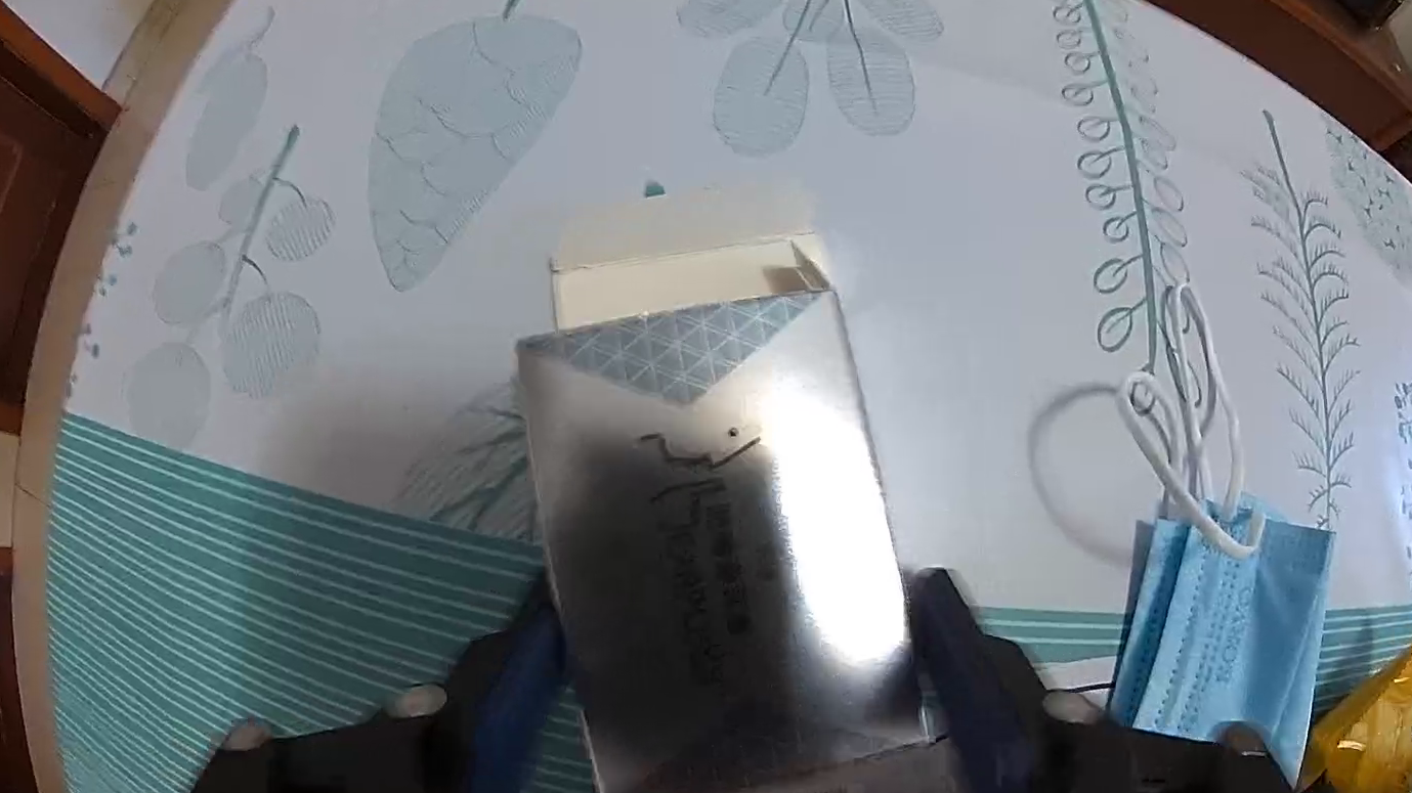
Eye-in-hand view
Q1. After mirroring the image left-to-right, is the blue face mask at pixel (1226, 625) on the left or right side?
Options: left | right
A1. left

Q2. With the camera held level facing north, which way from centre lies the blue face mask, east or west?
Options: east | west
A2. east

